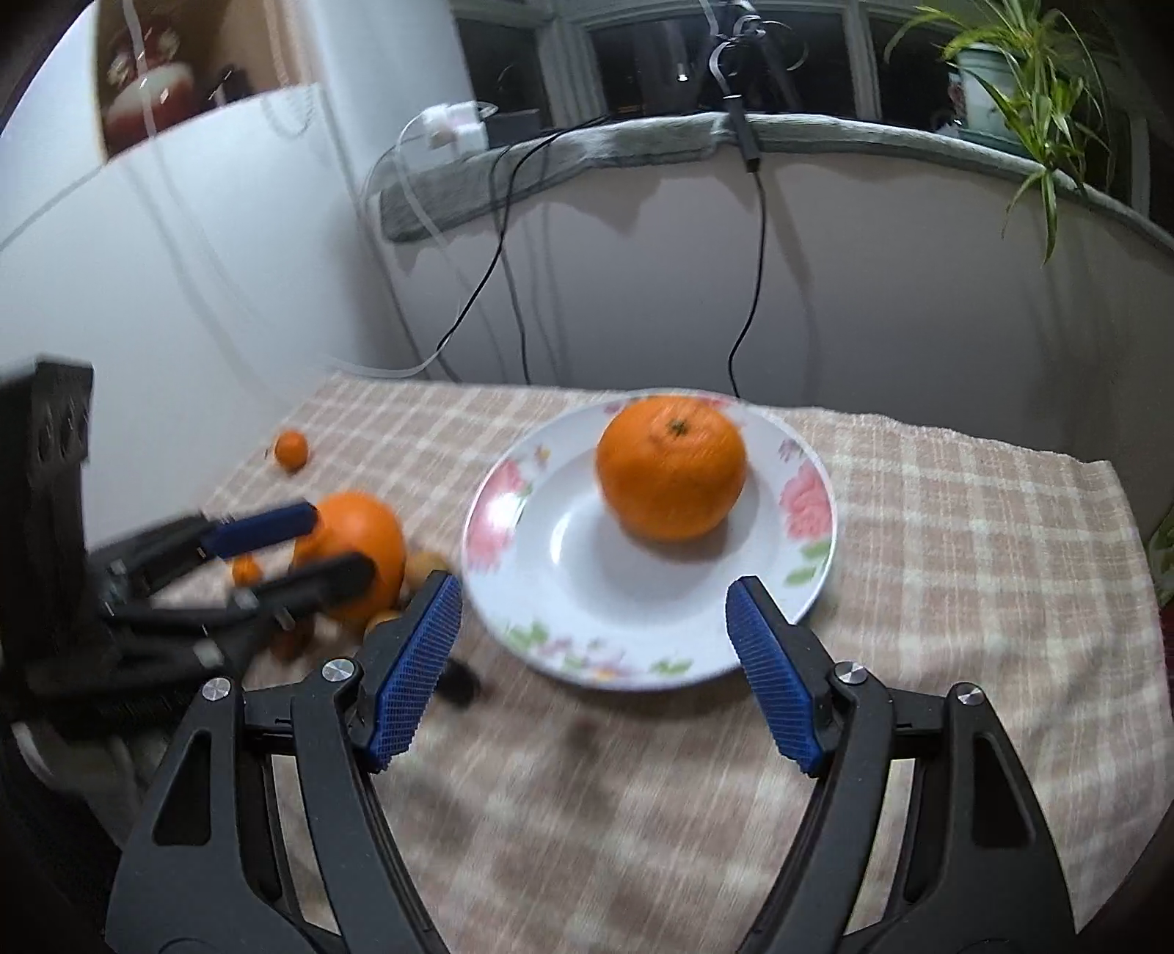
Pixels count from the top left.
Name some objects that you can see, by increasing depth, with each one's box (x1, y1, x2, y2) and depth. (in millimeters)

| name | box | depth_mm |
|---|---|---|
| orange fruit | [595, 396, 748, 542] | 191 |
| brown round fruit | [404, 551, 451, 596] | 221 |
| white floral plate | [462, 392, 836, 691] | 221 |
| orange fruit | [273, 430, 310, 474] | 347 |
| white power adapter | [421, 101, 488, 158] | 378 |

